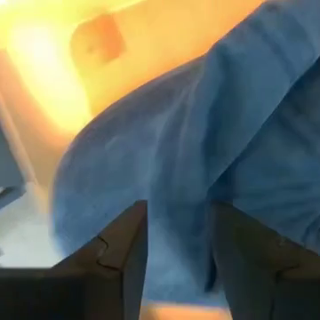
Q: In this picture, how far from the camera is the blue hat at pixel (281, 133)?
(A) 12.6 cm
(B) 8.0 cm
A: A
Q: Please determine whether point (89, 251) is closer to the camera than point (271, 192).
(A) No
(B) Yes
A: B
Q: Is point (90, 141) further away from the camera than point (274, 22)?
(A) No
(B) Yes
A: B
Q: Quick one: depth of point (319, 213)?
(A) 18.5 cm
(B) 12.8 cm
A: B
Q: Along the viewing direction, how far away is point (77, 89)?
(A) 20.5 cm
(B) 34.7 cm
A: A
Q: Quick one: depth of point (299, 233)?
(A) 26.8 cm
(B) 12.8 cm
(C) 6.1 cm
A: B
